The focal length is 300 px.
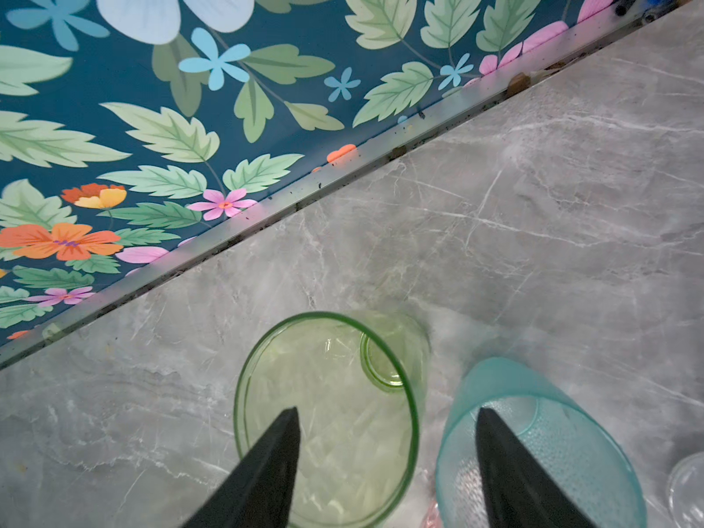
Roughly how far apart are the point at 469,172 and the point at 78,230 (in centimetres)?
35.2

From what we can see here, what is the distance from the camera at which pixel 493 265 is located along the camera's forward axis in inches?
9.05

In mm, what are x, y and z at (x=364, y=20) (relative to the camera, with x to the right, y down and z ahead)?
(9, -145, 184)

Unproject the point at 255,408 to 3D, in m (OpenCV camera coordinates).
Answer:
(-0.043, 0.062, 0.145)

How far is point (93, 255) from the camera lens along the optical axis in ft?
1.11

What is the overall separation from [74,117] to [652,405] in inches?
16.25

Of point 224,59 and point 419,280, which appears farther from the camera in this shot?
point 419,280

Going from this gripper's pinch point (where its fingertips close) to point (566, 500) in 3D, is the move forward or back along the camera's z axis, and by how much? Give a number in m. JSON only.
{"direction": "back", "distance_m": 0.037}

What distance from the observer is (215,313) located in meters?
0.33

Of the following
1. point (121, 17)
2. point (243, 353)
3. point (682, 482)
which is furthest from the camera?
point (243, 353)

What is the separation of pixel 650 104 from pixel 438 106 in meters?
0.16

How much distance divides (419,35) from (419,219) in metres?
0.13

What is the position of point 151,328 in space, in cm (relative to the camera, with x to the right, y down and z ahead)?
(-21.9, 6.6, 35.8)

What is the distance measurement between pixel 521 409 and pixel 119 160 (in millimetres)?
295

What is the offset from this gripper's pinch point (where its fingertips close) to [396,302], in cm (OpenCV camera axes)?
(3.1, -1.7, 16.3)

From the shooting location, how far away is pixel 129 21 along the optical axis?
156mm

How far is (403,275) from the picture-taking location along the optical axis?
0.26m

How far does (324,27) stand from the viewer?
182mm

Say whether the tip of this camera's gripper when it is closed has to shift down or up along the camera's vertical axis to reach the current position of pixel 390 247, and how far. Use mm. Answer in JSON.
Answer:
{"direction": "up", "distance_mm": 62}

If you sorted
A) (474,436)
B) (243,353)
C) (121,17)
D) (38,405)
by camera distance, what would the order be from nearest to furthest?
1. (474,436)
2. (121,17)
3. (243,353)
4. (38,405)

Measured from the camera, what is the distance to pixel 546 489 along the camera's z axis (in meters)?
0.06

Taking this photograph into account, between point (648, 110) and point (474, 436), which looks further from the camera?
point (648, 110)

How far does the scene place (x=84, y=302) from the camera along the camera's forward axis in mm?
426

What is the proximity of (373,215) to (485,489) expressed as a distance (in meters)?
0.21

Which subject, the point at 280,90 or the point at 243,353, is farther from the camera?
the point at 243,353

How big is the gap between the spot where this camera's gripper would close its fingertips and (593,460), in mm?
91

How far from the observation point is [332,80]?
0.719 ft
